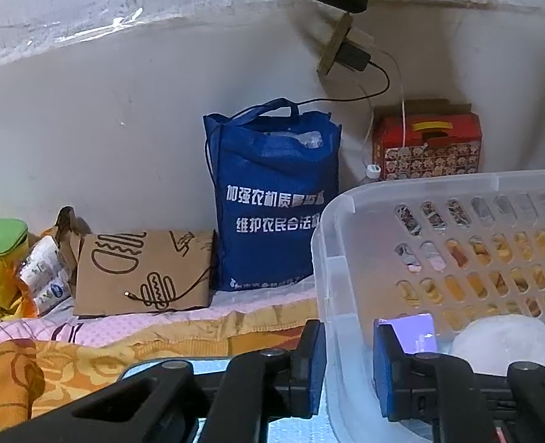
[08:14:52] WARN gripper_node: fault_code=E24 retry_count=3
Input: Of the point @ (x=144, y=272) and the point @ (x=504, y=339), which is a longer way from the camera?
Output: The point @ (x=144, y=272)
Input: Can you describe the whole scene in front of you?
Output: A blue bag, a brown cardboard item and a red box are lined up against a pale wall. In front of them is a whitish plastic basket with holes in its side, holding a purple item and something white. Patterned cloths in yellow and pink cover the surface, and dark gripper parts show at the bottom.
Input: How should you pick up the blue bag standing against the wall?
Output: Lift it by its top handles.
Input: Report the depth value at the blue bag @ (x=272, y=192). Give it in inches. Roughly is fine. Write numbers in words.
Output: Thirty-two inches
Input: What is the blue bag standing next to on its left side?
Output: It is next to a brown cardboard box with dark markings.
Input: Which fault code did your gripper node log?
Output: E24
